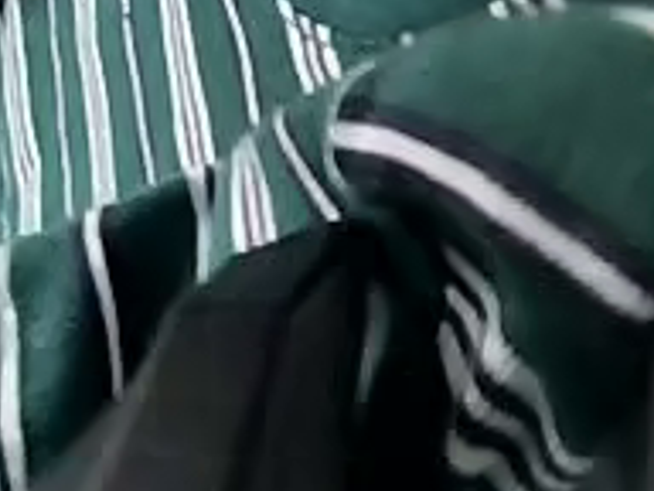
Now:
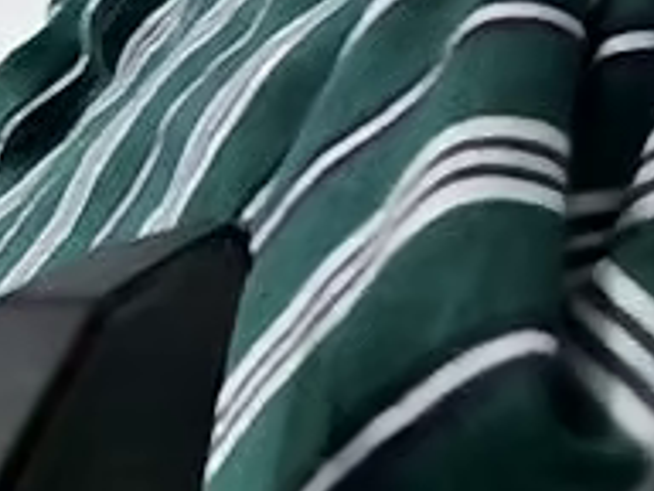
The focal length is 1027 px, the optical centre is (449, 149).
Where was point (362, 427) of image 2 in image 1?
moved
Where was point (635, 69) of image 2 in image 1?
moved
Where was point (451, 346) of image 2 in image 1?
moved
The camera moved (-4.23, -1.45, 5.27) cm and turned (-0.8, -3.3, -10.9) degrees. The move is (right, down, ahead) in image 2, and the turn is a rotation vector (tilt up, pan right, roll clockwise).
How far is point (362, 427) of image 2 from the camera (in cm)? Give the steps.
Same point in image 1: it moved, so can't triangulate
Estimated depth: about 9.8 cm
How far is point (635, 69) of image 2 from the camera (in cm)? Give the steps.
Same point in image 1: it moved, so can't triangulate
Estimated depth: about 11.5 cm
